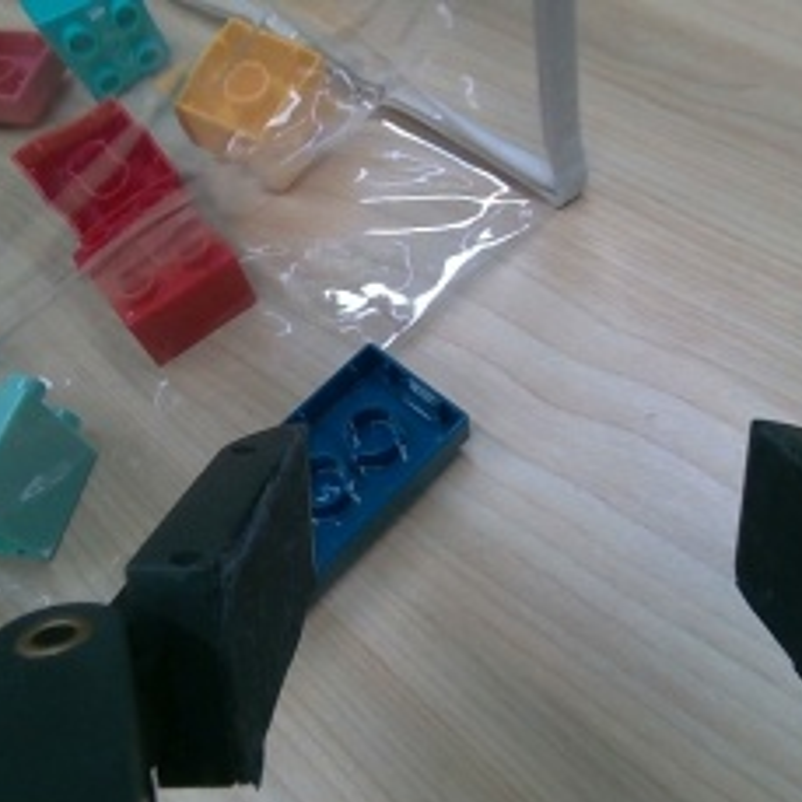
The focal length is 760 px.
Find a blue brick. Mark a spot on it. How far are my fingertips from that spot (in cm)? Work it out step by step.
Where the fingertips would meet: at (521, 465), depth ≈ 11.2 cm
Blue brick: at (386, 429), depth ≈ 17.3 cm
Forward = object depth − fingertip depth = 17.3 − 11.2 = 6.1 cm
Right of the fingertips ≈ -2.6 cm
Down from the fingertips ≈ -0.5 cm
Distance = √(forward² + right² + down²) = √(6.1² + (-2.6)² + (-0.5)²) = 6.6 cm
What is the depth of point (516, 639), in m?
0.158
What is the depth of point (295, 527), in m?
0.091
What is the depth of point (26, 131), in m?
0.244
